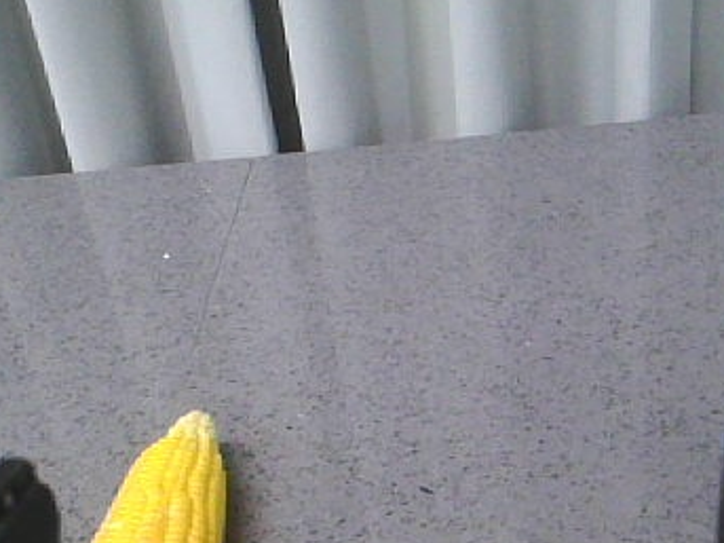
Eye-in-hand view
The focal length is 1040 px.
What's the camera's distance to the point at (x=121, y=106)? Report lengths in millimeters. About 779 millimeters.
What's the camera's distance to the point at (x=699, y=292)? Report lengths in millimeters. About 549 millimeters.
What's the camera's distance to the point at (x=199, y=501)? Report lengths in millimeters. About 404 millimeters.
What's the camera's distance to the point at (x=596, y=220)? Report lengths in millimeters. About 625 millimeters.
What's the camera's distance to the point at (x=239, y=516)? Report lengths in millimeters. About 449 millimeters.
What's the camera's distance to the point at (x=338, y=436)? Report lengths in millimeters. About 485 millimeters.
